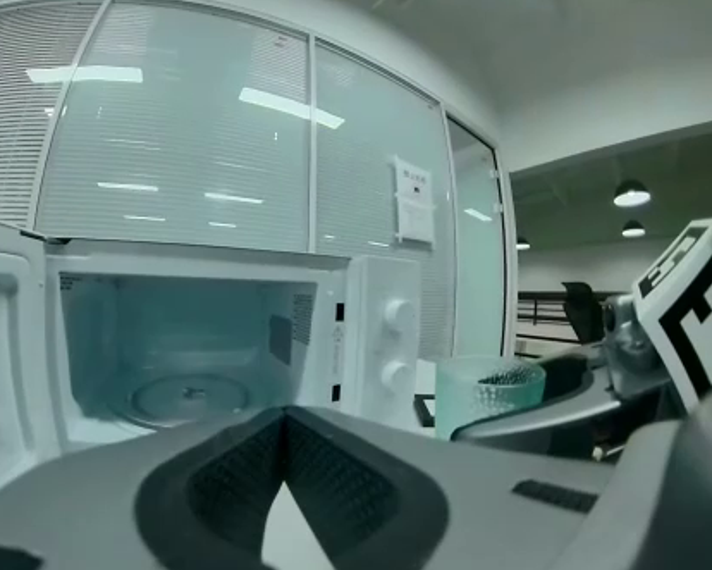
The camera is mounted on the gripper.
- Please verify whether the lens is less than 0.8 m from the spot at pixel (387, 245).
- no
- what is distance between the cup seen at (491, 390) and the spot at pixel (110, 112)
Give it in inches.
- 48.6 in
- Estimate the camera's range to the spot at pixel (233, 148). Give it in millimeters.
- 858 mm
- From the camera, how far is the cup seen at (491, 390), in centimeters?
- 14.7 cm
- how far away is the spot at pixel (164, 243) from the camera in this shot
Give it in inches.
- 7.8 in
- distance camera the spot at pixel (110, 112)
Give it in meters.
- 0.559 m
